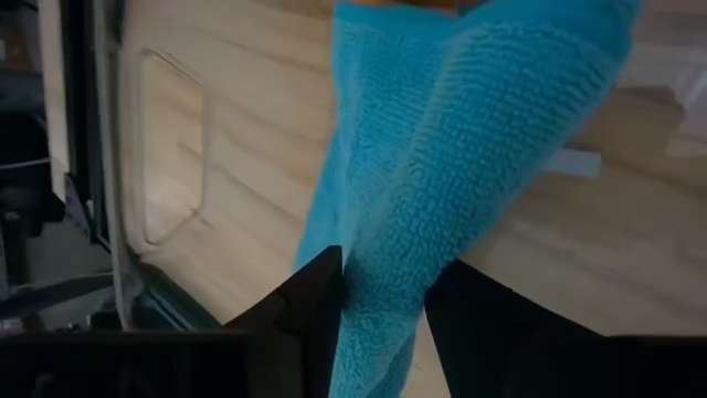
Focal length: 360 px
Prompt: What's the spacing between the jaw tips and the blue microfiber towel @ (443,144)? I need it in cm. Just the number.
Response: 4.3

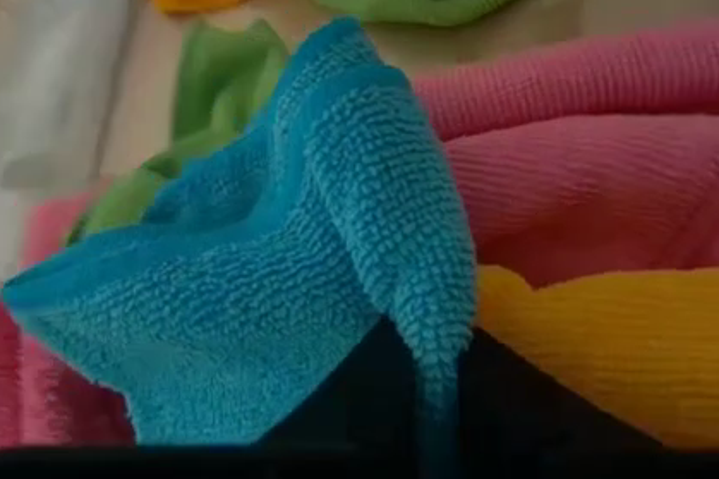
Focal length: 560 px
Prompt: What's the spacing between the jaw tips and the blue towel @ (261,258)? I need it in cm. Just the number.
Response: 3.7

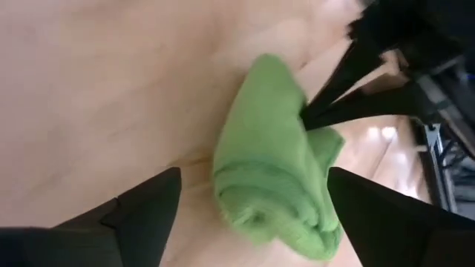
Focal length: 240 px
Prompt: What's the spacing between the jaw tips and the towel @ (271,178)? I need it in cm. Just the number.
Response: 2.8

